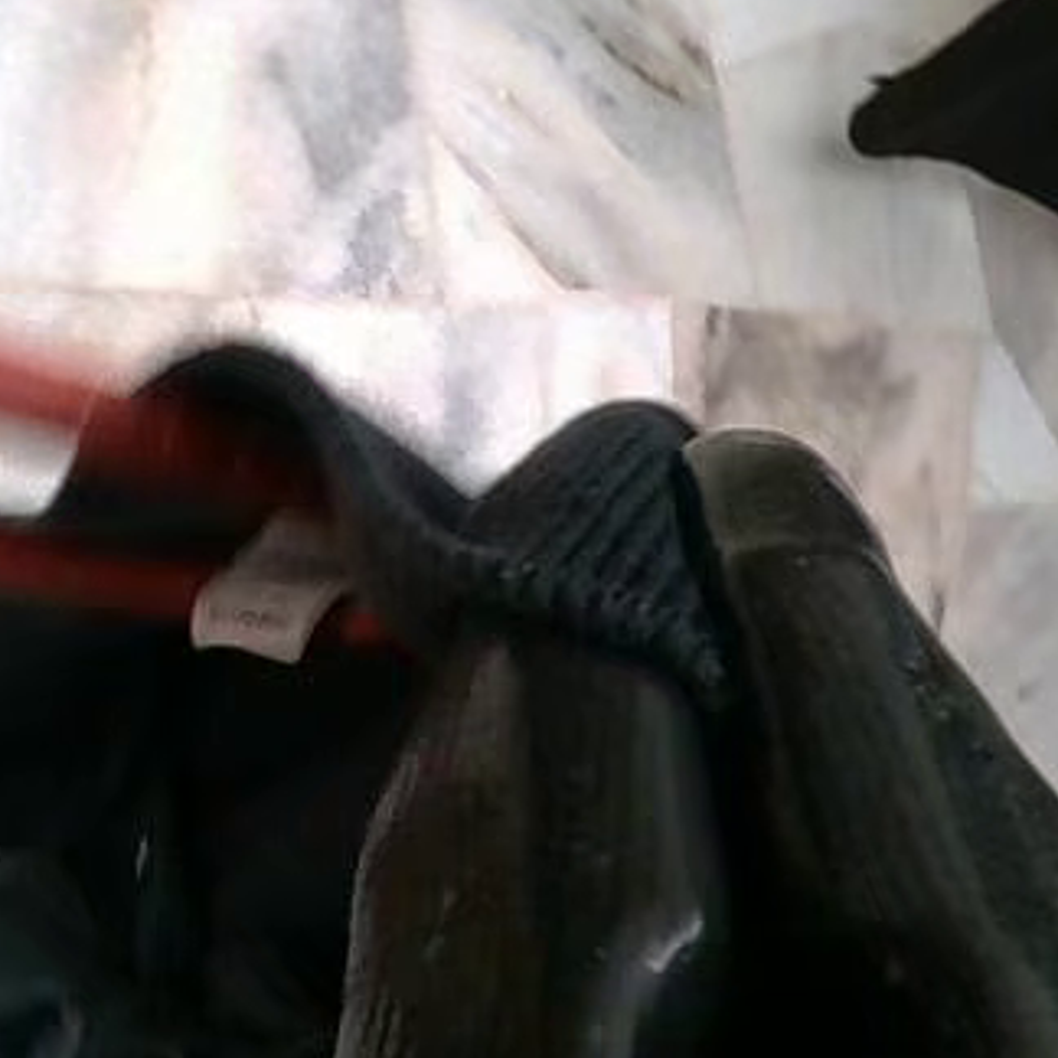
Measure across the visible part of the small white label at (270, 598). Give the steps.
Physical span ≈ 1.0 cm
Edge pixels: (233, 563), (309, 635)
Span in the image = √((309 - 233)² + (635 - 563)²) = 105 px
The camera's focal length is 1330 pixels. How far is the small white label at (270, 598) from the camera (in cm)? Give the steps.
Depth = focal length · physical span / span in the image = 1330 · 1.0 / 105 = 12.7 cm
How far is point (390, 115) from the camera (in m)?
0.991
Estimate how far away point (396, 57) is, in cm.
100.5
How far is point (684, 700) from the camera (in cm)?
6.3
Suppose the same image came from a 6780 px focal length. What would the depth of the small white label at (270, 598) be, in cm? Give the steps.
Depth = focal length · physical span / span in the image = 6780 · 1.0 / 105 = 64.6 cm
